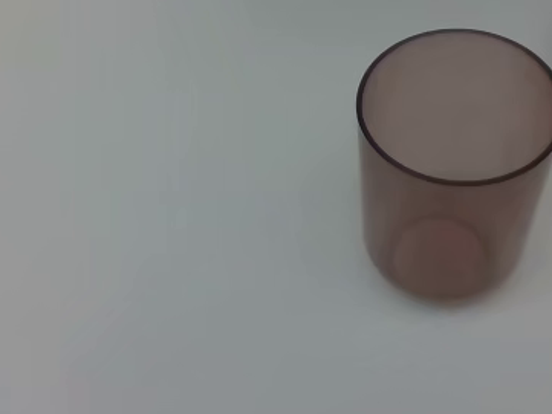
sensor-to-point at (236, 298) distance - 36.7cm
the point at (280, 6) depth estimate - 45.4cm
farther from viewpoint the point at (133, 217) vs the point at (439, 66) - The point at (133, 217)
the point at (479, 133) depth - 33.2cm
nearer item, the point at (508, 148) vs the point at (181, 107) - The point at (508, 148)
